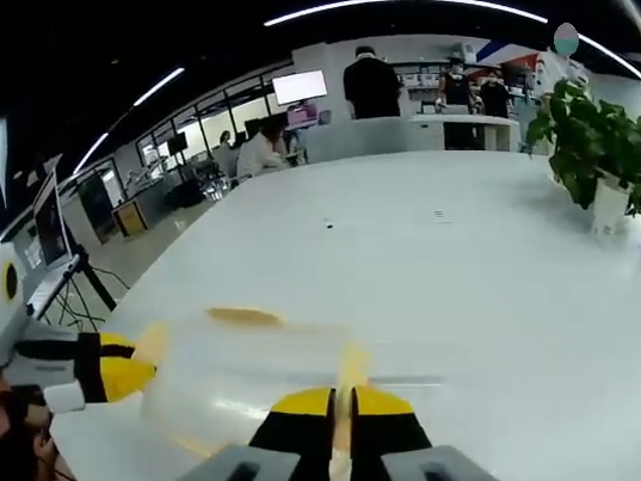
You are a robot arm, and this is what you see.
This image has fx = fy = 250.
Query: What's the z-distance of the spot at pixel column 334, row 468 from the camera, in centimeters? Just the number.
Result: 12
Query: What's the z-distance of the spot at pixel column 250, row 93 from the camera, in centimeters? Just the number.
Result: 367
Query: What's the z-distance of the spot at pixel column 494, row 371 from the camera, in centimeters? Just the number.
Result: 17
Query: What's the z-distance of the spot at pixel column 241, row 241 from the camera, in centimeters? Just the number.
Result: 53
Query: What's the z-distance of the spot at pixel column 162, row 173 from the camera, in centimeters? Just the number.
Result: 394
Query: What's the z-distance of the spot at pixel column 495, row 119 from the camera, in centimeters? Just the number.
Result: 179
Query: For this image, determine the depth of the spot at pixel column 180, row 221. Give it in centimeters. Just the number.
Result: 327
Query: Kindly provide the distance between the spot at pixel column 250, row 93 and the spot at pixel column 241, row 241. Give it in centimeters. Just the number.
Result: 418
